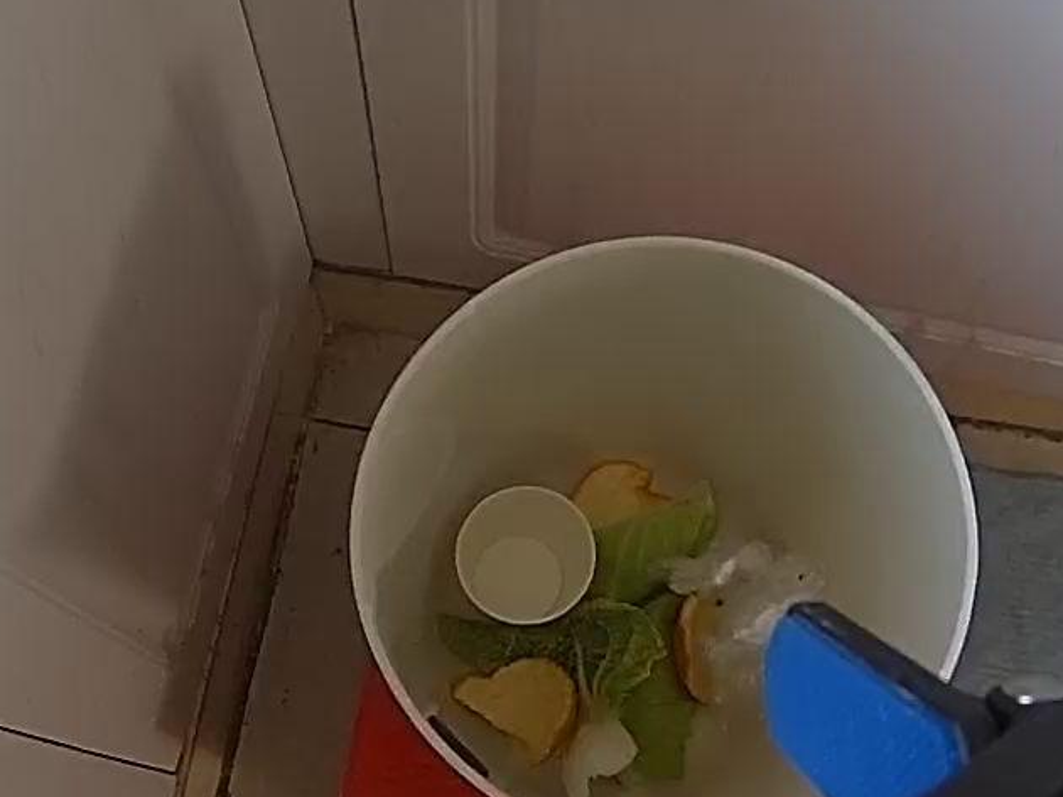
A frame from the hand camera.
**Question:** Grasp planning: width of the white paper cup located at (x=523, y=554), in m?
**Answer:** 0.073

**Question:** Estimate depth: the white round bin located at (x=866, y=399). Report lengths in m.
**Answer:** 0.508

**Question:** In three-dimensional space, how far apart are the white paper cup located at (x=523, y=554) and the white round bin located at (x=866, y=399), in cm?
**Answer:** 20.8

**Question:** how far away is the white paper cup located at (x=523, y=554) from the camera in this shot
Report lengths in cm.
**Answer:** 64.3

